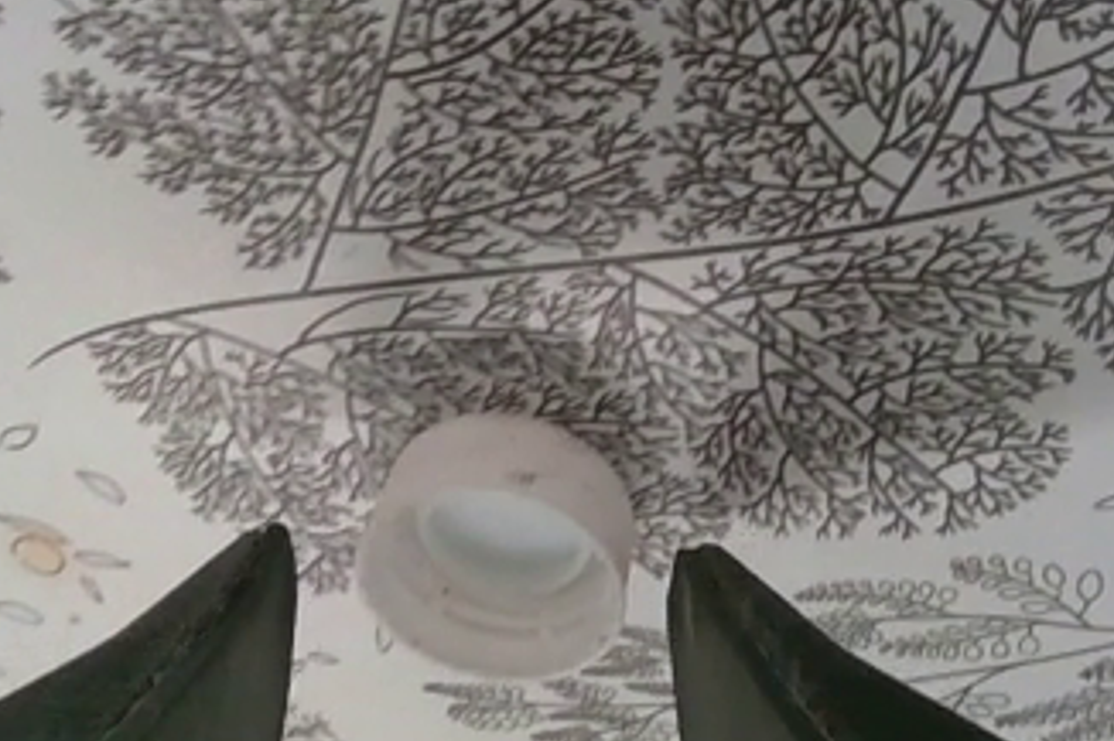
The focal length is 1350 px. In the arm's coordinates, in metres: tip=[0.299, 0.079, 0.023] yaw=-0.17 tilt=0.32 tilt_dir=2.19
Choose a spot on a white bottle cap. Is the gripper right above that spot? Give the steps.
White bottle cap: pixel (504, 530)
Going straight down, the gripper lands at: (481, 549)
Gap right in the picture ≈ 0.002 m
Gap up in the picture ≈ 0.000 m
Picture right, in the arm's axes = (cos(yaw), sin(yaw)) = (cos(-0.17), sin(-0.17)) = (0.986, -0.169)
Picture up, in the arm's axes = (-sin(yaw), cos(yaw)) = (0.169, 0.986)
Move = gap right × picture right + gap up × picture up = 0.002 × (0.986, -0.169) + 0.000 × (0.169, 0.986) = (0.002, 0.000) m
Target = tip + move = (0.299, 0.079) + (0.002, 0.000) = (0.301, 0.079) m
Distance to move = √(0.002² + 0.000²) = 0.002 m
Lined up (within 0.02 m)? 0.002 < 0.02, so yes
